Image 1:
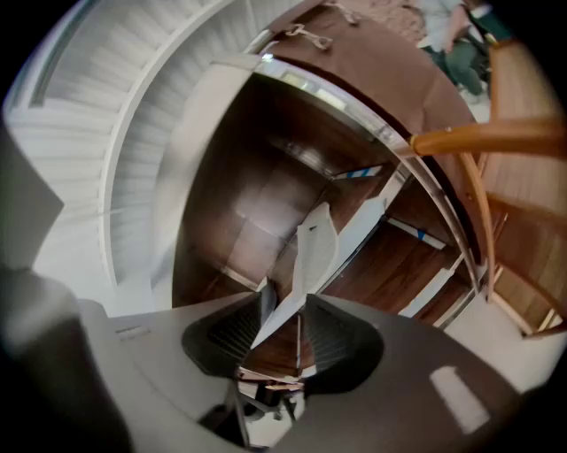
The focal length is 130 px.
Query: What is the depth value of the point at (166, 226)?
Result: 17.8 centimetres
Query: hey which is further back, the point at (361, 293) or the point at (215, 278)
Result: the point at (215, 278)
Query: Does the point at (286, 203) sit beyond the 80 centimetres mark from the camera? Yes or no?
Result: no
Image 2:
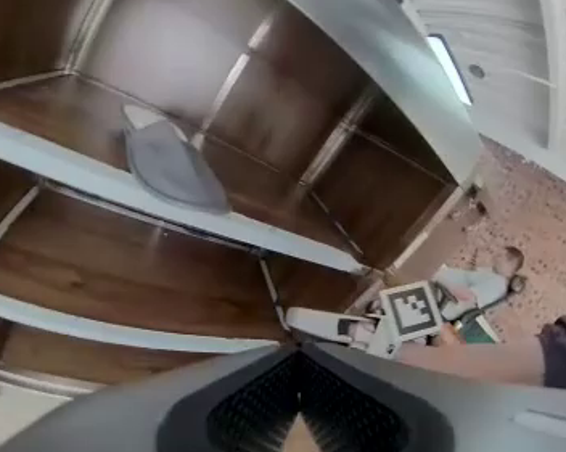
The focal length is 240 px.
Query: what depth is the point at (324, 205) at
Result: 67.9 centimetres
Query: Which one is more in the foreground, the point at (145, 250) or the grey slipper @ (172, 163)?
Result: the grey slipper @ (172, 163)
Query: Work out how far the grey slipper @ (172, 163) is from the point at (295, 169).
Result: 51.3 centimetres
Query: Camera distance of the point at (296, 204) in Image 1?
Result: 59.6 centimetres
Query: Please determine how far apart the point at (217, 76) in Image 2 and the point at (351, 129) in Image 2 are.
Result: 39.8 centimetres
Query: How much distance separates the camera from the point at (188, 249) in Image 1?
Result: 26.1 centimetres
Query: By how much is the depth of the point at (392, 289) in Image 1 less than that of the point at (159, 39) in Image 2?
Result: 12.8 centimetres
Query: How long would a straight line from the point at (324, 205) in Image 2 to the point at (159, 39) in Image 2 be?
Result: 59.5 centimetres
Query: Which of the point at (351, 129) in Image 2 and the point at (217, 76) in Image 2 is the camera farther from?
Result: the point at (351, 129) in Image 2
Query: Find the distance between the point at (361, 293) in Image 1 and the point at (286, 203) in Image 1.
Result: 48.7 centimetres
